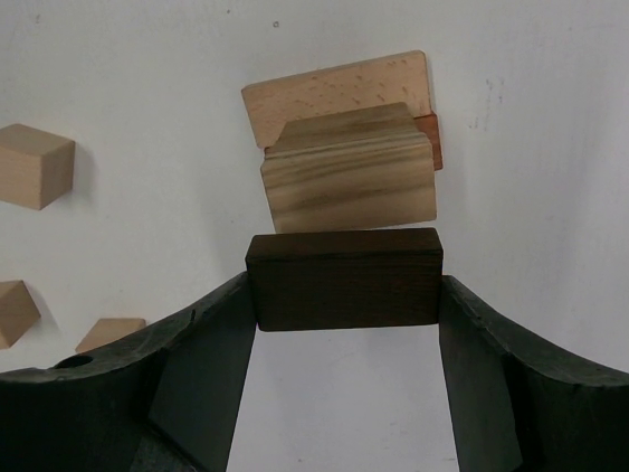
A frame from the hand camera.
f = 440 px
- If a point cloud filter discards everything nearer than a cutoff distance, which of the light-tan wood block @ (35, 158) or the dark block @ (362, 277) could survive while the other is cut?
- the light-tan wood block
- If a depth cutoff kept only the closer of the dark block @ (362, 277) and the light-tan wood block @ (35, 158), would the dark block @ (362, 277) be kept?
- yes
